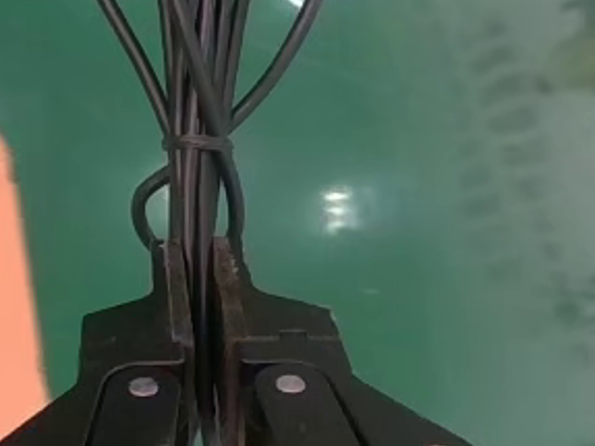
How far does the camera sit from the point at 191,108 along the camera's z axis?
14.7 centimetres

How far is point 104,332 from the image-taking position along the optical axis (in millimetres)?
129

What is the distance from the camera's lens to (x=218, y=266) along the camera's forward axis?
0.146m

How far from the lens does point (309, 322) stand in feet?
0.439

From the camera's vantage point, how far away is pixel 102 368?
119 millimetres
